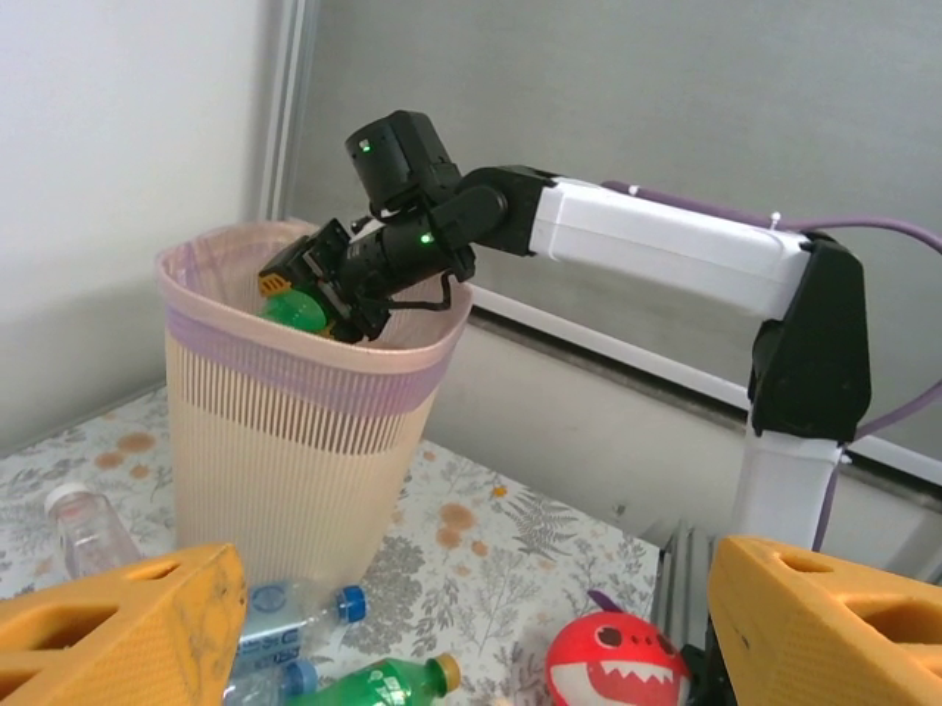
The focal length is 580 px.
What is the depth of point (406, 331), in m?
0.573
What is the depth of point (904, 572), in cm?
79.6
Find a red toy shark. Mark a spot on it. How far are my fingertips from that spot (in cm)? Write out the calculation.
Where the fingertips would meet: at (476, 568), depth ≈ 9.3 cm
Red toy shark: at (615, 662), depth ≈ 48.4 cm
Forward = object depth − fingertip depth = 48.4 − 9.3 = 39.1 cm
Right of the fingertips ≈ 12.6 cm
Down from the fingertips ≈ 22.6 cm
Total distance = √(forward² + right² + down²) = √(39.1² + 12.6² + 22.6²) = 46.9 cm
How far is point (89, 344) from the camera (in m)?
0.740
